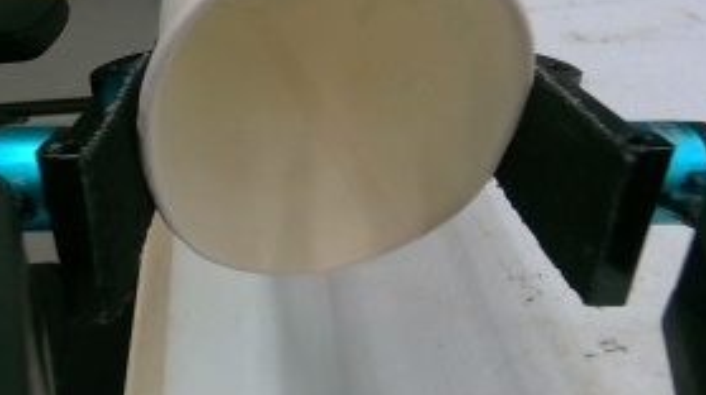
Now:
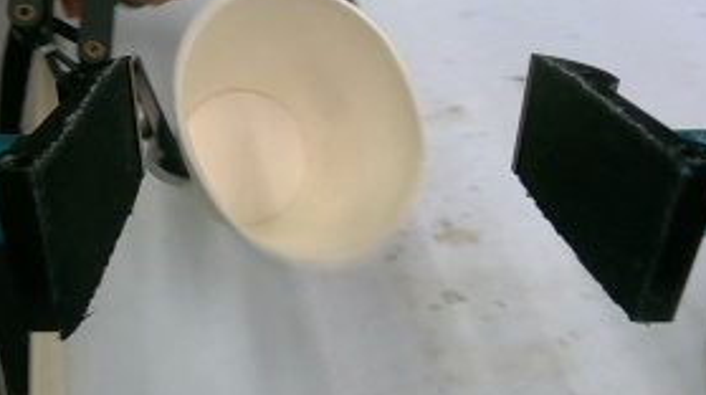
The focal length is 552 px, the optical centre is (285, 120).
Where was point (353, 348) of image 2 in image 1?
[492, 393]
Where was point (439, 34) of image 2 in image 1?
hidden
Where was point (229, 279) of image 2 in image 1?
[343, 311]
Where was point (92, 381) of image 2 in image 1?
out of view
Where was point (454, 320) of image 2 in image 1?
[618, 372]
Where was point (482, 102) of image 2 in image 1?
hidden
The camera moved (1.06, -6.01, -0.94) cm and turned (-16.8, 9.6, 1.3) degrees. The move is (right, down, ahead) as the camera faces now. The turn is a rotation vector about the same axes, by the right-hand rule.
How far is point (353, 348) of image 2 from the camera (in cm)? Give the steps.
Same point in image 1: (492, 393)
Lens distortion: small
Without the rotation = (492, 393) rotated by (16.8, -9.6, -1.3) degrees = (382, 202)
Disparity in y = 202 − 348 = -146 px
Pixels from centre = 202 − 120 = 82 px
Depth = (focal length × move down − pixels from centre × move ahead) ÷ disparity = (552 × (-6.01) − 82 × (-0.94)) ÷ (-146) = (-3317.52 − (-77.08)) ÷ (-146) = -3240.44 ÷ (-146) = 22.2 cm
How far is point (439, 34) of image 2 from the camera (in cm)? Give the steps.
Same point in image 1: hidden, so can't triangulate
Estimated depth ≈ 34.2 cm
